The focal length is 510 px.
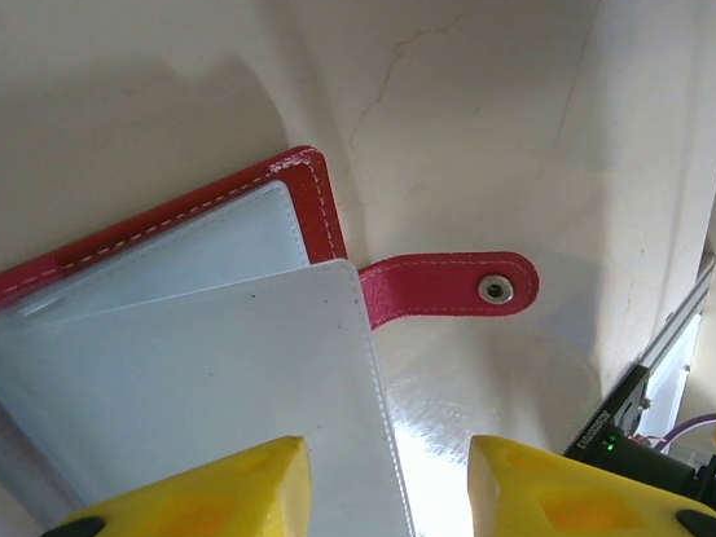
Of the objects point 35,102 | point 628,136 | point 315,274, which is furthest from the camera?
point 628,136

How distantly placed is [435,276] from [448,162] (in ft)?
0.129

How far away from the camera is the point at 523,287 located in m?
0.138

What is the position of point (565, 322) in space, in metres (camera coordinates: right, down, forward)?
(0.111, 0.029, 0.268)

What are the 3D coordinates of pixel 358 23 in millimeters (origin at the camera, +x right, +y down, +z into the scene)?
(0, -58, 121)

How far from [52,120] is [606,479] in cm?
10.1

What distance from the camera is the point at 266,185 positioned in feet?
0.354

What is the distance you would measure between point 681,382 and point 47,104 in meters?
0.677

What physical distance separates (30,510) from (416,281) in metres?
0.101

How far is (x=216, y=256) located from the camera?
104 mm

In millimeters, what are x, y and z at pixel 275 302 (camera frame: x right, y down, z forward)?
(-18, 7, 113)

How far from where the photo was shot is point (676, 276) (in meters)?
0.422

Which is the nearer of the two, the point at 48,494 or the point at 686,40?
the point at 48,494

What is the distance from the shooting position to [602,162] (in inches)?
9.62

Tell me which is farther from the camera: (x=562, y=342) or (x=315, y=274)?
(x=562, y=342)

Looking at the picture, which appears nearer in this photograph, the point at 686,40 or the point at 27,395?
the point at 27,395

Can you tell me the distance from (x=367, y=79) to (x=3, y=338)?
9.4 cm

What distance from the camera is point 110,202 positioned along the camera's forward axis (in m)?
0.093

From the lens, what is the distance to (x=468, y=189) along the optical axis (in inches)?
6.70

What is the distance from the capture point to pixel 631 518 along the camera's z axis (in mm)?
62

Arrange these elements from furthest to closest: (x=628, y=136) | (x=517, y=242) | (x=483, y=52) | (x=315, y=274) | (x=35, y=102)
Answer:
1. (x=628, y=136)
2. (x=517, y=242)
3. (x=483, y=52)
4. (x=315, y=274)
5. (x=35, y=102)

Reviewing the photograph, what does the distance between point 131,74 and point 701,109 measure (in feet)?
1.242

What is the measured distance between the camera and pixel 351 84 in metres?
0.124
